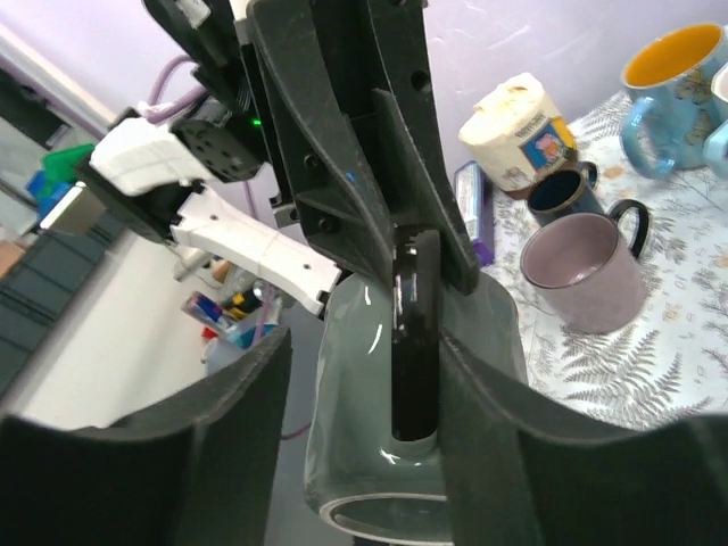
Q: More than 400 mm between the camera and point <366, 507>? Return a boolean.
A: false
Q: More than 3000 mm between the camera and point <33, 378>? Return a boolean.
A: false
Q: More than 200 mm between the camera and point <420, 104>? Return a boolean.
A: false
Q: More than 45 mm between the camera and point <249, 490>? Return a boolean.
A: true
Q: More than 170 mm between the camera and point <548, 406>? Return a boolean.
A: false
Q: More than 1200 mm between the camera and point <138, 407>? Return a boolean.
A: true
